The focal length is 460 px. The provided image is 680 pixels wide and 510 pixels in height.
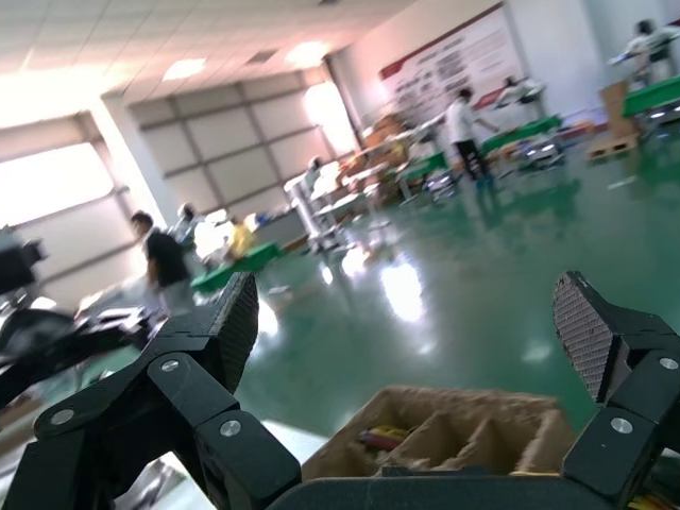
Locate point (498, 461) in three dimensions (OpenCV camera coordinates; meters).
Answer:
(0.178, 0.232, 0.504)

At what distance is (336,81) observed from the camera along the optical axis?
8375 mm

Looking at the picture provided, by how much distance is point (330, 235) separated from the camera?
7.09m

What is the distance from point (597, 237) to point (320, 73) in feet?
20.45

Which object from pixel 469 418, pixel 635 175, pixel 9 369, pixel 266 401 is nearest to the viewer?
pixel 9 369

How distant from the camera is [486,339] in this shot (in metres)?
2.80

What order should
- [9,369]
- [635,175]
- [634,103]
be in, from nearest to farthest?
[9,369]
[635,175]
[634,103]

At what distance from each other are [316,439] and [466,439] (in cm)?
63.9

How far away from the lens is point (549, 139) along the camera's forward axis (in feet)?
22.09

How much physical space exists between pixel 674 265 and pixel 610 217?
1.25m

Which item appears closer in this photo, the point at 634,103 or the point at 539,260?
the point at 539,260

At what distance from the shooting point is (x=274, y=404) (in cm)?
313.8

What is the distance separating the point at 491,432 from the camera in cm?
51.2

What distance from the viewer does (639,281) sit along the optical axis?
267.3cm

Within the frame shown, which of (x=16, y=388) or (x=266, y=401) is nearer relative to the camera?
(x=16, y=388)

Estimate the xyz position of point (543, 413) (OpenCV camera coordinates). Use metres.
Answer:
(0.214, 0.167, 0.470)

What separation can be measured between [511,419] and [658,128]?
261.38 inches

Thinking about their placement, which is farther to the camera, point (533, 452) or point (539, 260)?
point (539, 260)

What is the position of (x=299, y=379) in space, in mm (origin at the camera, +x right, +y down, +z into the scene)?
(-287, 894, 3338)

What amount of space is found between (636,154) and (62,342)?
627.9 centimetres

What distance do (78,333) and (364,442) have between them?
35.0 cm

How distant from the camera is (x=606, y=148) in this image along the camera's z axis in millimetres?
5973

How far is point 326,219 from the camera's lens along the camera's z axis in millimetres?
6997
